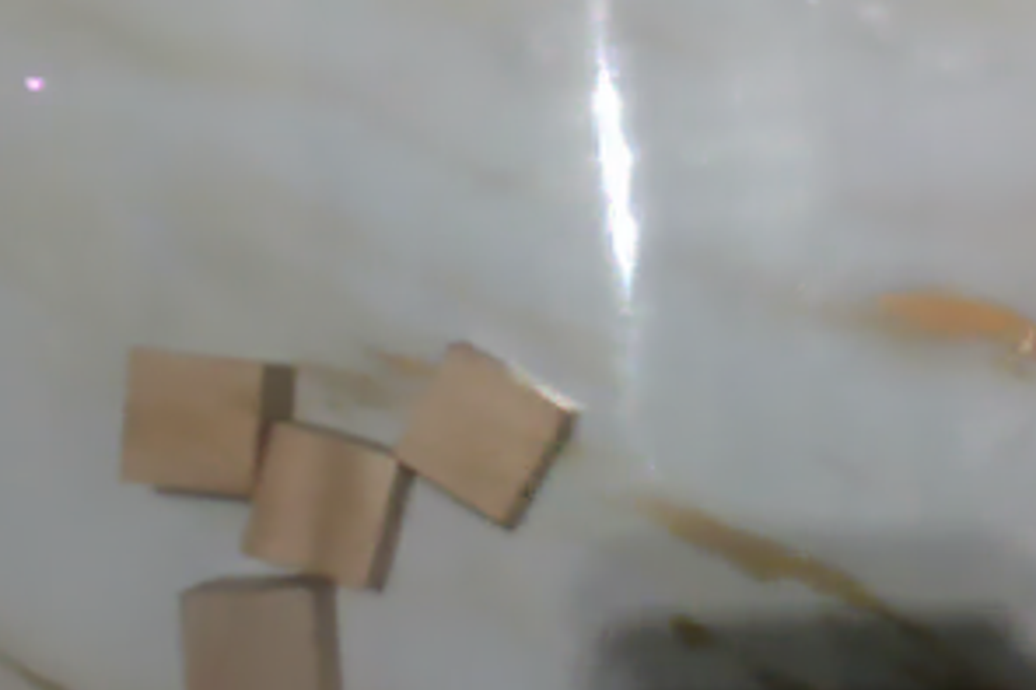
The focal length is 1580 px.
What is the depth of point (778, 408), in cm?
37.5
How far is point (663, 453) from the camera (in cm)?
37.6
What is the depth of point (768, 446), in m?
0.375
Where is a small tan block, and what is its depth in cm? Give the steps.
Pixel: (488, 429)
Edges: (421, 395), (544, 469)
Size in the image = √((544 − 421)² + (469 − 395)²) = 144 px
Actual size ≈ 3.2 cm
Distance from the camera = focal length × actual size / size in the image = 1580 × 3.2 / 144 = 35.1 cm
